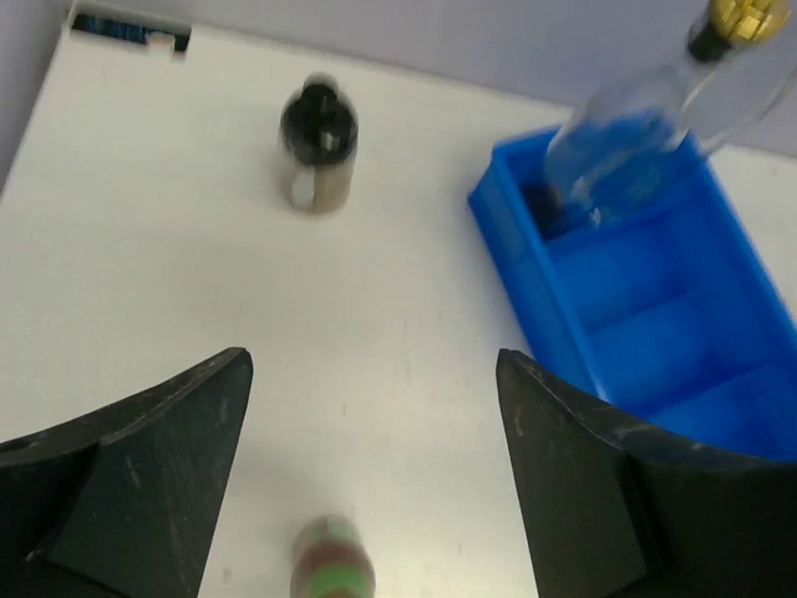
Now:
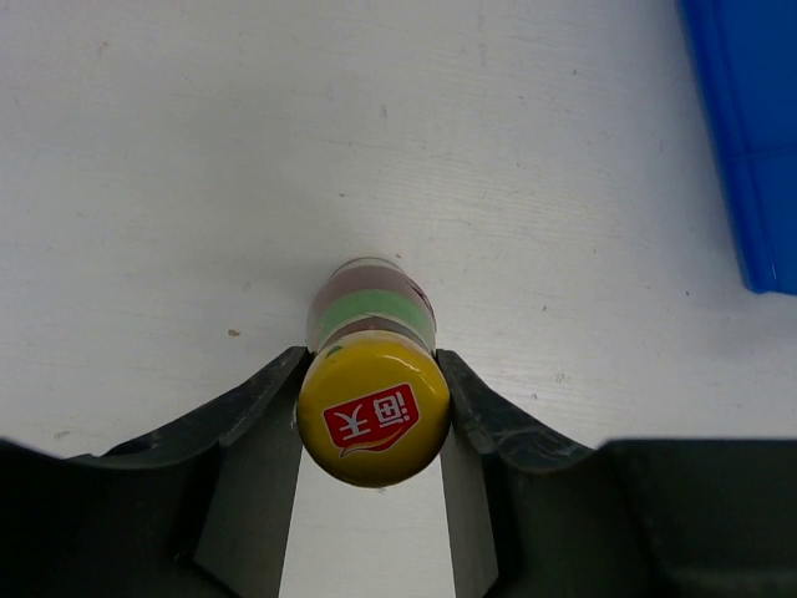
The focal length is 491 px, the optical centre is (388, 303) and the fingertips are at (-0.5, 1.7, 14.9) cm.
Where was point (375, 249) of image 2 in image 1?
[337, 503]
